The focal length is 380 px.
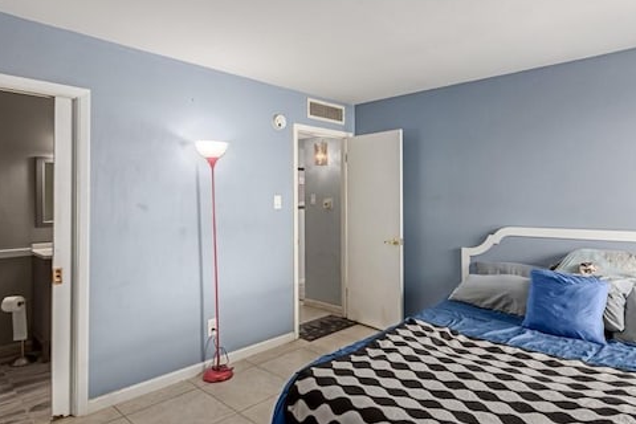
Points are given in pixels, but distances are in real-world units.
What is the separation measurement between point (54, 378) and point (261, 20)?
2.58 m

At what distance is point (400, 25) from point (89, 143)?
2.16 meters

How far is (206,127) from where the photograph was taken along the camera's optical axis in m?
3.17

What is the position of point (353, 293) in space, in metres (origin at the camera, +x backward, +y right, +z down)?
(-4.41, 0.40, 0.91)

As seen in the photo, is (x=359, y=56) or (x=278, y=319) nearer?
(x=359, y=56)

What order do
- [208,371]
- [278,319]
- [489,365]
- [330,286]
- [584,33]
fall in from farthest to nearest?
[330,286] → [278,319] → [208,371] → [584,33] → [489,365]

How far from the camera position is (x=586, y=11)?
211 centimetres

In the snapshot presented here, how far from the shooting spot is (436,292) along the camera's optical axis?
12.7ft

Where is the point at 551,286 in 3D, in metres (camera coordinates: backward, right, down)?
(-2.40, 1.47, 0.47)

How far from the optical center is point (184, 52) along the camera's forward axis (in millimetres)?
2803

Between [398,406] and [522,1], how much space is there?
2131mm

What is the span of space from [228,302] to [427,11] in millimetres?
2680

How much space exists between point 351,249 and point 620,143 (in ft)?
8.68

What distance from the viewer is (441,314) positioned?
2737 mm

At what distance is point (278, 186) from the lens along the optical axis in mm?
3726

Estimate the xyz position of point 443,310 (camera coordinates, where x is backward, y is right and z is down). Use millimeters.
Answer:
(-2822, 916, 712)

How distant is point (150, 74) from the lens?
112 inches

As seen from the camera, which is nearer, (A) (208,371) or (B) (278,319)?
(A) (208,371)

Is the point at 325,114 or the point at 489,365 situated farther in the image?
the point at 325,114

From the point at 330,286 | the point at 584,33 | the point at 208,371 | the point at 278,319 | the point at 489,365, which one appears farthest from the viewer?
the point at 330,286

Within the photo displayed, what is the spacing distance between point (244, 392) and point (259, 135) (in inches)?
83.1

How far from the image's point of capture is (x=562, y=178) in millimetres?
3041

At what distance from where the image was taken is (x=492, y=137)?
3.42m
